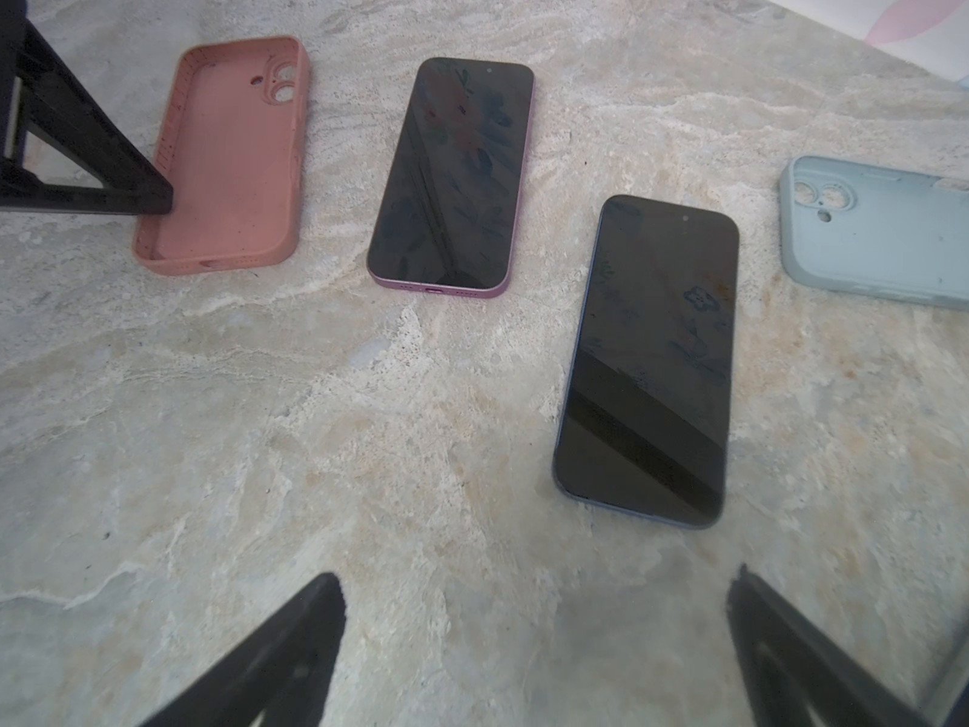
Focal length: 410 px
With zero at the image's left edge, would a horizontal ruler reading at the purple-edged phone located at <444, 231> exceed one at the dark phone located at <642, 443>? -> no
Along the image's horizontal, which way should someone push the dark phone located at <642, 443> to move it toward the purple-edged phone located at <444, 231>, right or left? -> left
